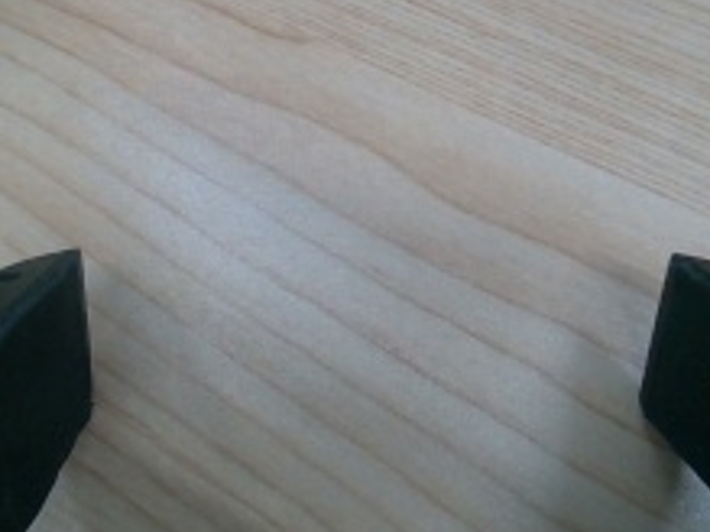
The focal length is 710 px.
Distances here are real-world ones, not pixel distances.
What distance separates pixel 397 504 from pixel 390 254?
38 millimetres

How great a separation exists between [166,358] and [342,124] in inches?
2.01

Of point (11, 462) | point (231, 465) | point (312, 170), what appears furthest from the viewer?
point (312, 170)

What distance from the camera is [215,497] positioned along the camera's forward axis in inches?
3.69

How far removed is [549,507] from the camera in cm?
9.7

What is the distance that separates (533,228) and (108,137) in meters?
0.07

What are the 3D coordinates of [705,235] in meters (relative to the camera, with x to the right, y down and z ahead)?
(0.056, -0.005, 0.119)

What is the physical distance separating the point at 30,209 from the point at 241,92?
0.04m

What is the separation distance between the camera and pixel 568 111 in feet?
0.42

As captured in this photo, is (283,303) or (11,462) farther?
(283,303)

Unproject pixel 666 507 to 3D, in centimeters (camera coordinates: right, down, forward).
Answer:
(4.1, 3.2, 9.8)

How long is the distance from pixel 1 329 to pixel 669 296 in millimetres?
75

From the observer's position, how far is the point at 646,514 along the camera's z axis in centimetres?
9.7

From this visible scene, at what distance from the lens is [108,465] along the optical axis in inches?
3.72

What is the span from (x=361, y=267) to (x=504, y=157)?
0.109 feet

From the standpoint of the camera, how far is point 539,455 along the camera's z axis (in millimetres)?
100

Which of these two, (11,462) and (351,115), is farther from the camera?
(351,115)

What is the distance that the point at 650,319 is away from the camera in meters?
0.11

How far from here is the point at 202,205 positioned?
115 millimetres

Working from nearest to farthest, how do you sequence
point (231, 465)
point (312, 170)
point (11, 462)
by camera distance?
point (11, 462), point (231, 465), point (312, 170)

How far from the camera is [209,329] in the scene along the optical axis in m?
0.10

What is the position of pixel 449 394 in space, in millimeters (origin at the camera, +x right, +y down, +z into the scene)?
(13, 18, 103)

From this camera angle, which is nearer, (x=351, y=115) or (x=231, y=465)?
(x=231, y=465)
